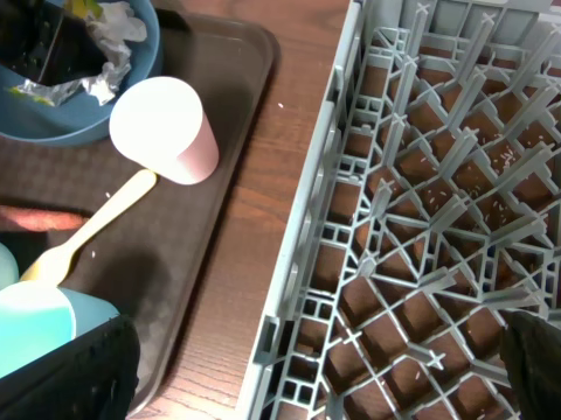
nearer of the spot at pixel (217, 107) and the spot at pixel (243, 362): The spot at pixel (243, 362).
the spot at pixel (69, 399) → the rack at (492, 175) length: 0.349 m.
the rack at (492, 175) depth value: 0.327 m.
